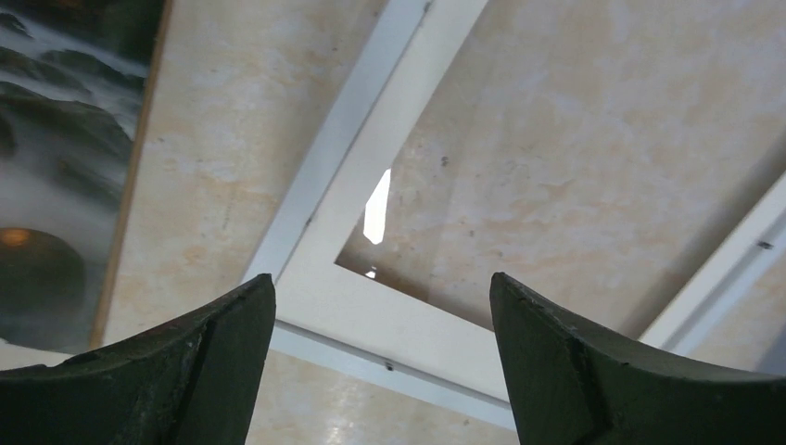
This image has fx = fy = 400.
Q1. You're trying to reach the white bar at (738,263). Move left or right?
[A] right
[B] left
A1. [A]

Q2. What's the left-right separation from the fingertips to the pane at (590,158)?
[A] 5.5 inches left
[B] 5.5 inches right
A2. [B]

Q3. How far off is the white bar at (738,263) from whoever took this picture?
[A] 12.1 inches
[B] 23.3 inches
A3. [A]

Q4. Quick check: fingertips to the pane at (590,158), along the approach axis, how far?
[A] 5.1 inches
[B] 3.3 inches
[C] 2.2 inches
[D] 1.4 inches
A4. [A]

